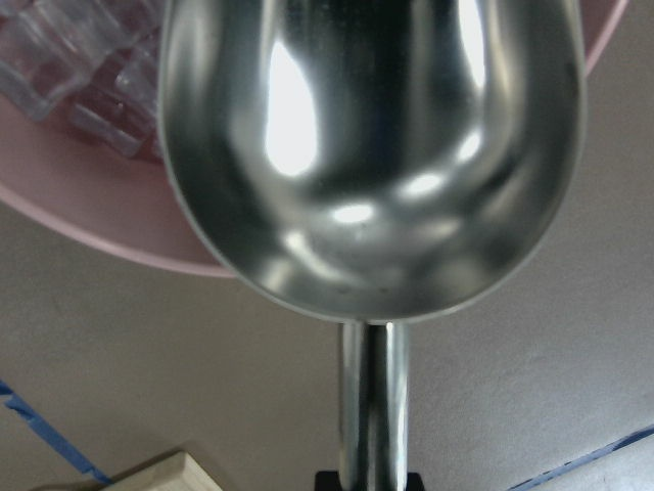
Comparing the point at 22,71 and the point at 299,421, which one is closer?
the point at 22,71

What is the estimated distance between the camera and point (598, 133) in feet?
0.81

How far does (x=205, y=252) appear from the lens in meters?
0.14

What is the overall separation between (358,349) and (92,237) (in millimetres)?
77

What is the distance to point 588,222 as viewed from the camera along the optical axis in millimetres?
270

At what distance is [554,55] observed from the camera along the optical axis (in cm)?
12.2

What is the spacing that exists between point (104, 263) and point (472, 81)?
0.19 metres

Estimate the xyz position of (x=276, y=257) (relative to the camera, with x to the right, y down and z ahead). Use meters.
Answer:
(-0.013, 0.003, 0.122)

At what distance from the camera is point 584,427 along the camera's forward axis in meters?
0.35

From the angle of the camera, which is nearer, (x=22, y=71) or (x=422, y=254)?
(x=422, y=254)

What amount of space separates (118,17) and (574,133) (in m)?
0.13

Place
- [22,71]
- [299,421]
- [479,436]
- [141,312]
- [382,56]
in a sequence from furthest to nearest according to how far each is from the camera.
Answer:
[479,436]
[299,421]
[141,312]
[22,71]
[382,56]

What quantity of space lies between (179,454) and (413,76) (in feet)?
0.90

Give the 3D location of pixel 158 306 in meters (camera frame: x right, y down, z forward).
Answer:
(-0.090, 0.033, 0.250)

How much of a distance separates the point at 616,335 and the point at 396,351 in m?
0.27

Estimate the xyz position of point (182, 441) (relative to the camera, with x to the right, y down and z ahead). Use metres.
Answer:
(-0.091, 0.123, 0.294)

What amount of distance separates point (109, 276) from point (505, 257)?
0.19 m

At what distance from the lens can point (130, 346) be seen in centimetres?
25.8

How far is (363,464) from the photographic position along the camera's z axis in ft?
0.37

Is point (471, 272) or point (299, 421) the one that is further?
point (299, 421)

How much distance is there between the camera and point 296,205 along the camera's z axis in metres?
0.12

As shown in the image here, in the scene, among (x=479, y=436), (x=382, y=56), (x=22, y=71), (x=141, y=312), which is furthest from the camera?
(x=479, y=436)

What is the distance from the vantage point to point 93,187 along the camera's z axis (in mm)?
144
